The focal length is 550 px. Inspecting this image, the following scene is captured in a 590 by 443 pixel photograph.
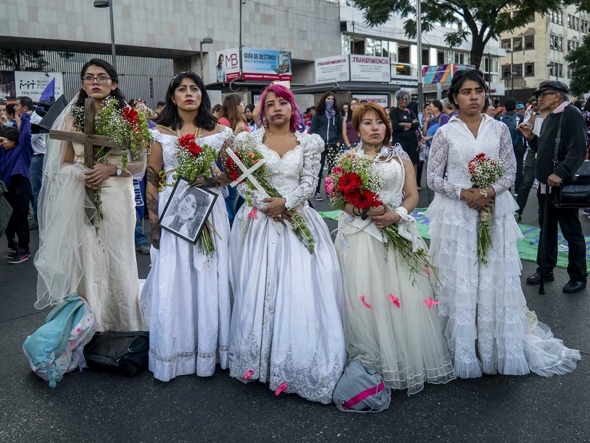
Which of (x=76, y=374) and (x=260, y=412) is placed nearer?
(x=260, y=412)

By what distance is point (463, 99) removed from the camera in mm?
4109

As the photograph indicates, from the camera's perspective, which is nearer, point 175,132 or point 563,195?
point 175,132

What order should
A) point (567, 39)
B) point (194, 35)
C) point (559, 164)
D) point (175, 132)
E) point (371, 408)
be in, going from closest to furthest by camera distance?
point (371, 408)
point (175, 132)
point (559, 164)
point (194, 35)
point (567, 39)

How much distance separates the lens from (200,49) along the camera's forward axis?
30644mm

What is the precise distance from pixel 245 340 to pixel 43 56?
27.3 meters

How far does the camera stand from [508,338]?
390 centimetres

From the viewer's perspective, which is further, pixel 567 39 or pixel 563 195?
pixel 567 39

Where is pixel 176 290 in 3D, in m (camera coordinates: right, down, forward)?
(-0.86, 0.50, 3.96)

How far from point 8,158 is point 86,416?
5795mm

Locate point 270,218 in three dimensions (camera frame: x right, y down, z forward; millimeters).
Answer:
(-180, -21, 3998)

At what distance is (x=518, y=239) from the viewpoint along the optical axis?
420cm

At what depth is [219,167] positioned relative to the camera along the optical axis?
4.26m

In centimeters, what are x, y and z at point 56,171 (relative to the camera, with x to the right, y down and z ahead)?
(-185, -39, 426)

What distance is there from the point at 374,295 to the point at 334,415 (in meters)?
0.84

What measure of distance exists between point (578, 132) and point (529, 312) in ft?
6.94

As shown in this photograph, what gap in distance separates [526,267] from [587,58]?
44.8m

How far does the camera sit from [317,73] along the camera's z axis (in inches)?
1276

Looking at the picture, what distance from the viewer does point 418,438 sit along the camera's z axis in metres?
3.16

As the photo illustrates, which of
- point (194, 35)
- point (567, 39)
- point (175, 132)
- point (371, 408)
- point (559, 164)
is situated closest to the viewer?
point (371, 408)

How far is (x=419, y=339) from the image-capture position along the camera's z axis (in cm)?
374

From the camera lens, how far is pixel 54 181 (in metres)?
4.24

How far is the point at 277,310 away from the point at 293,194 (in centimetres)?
82
